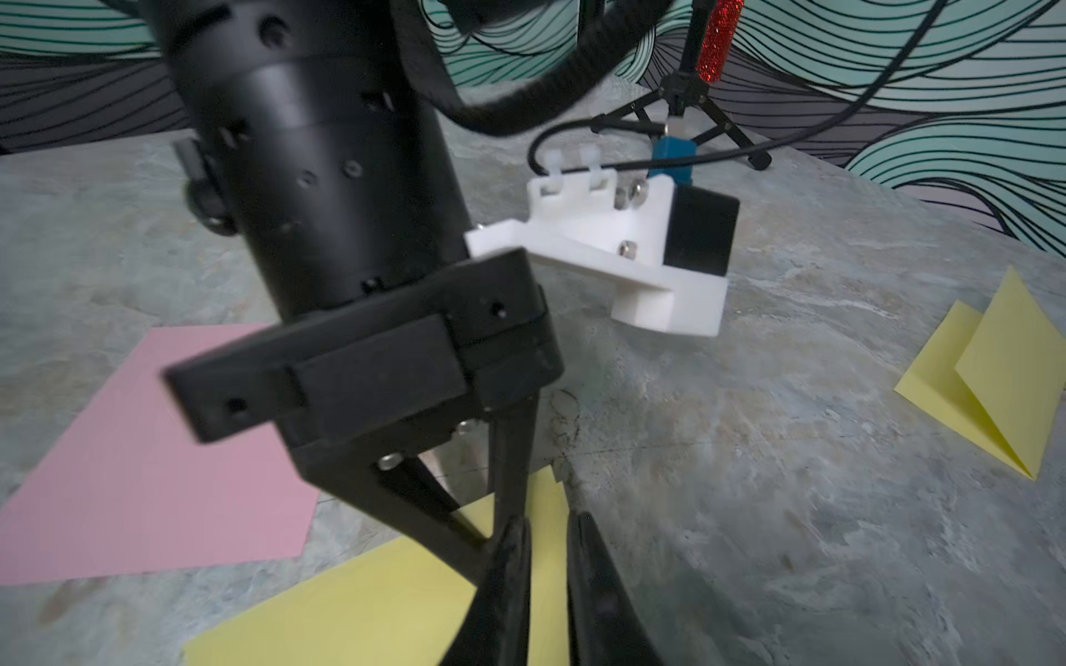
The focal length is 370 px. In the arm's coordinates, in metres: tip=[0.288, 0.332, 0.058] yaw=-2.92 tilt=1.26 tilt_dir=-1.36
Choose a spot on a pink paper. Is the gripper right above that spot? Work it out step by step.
Pink paper: pixel (135, 500)
Spot straight below the gripper: (541, 582)
Offset right in the picture: about -0.167 m
Offset up in the picture: about 0.028 m
Picture right, in the arm's axes = (cos(yaw), sin(yaw)) = (cos(-2.92), sin(-2.92)) = (-0.976, -0.220)
Picture up, in the arm's axes = (-sin(yaw), cos(yaw)) = (0.220, -0.976)
Move = offset right * picture right + offset up * picture up = -0.167 * (-0.976, -0.220) + 0.028 * (0.220, -0.976) = (0.169, 0.009) m
Target = tip + move = (0.288, 0.332) + (0.169, 0.009) = (0.457, 0.341) m
Length of the move = sqrt(0.169^2 + 0.009^2) = 0.169 m
Lined up (within 0.02 m)? 0.169 >= 0.02, so no
